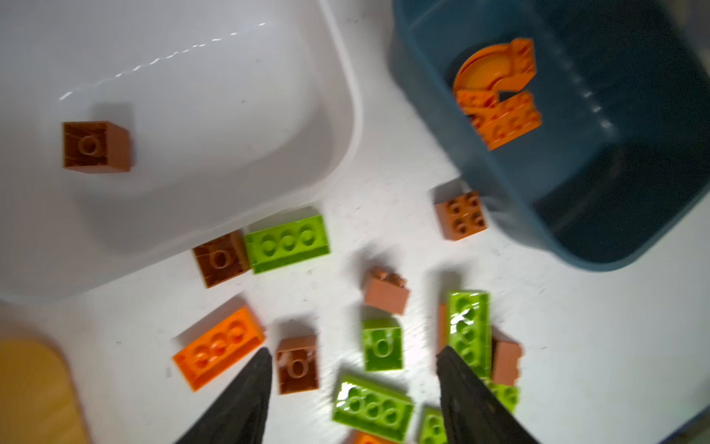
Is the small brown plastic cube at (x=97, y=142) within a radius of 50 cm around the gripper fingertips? yep
